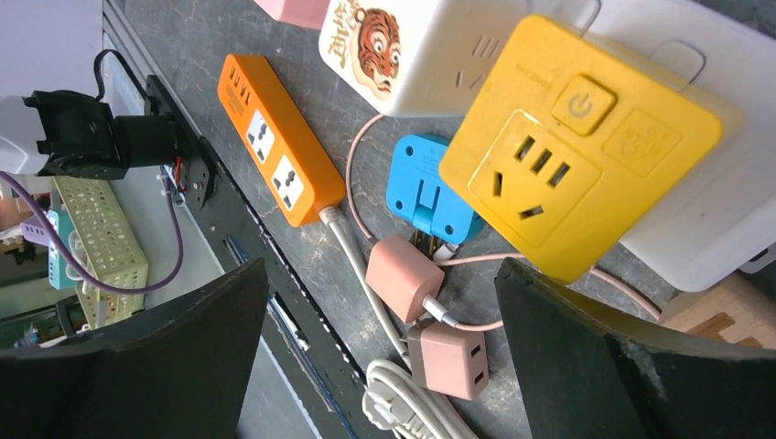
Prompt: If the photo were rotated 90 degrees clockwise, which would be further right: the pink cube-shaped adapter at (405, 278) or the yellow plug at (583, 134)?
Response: the yellow plug

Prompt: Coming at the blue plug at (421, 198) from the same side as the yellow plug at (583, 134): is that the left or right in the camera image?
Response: right

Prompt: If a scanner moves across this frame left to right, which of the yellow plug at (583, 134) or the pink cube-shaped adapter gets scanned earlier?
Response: the pink cube-shaped adapter

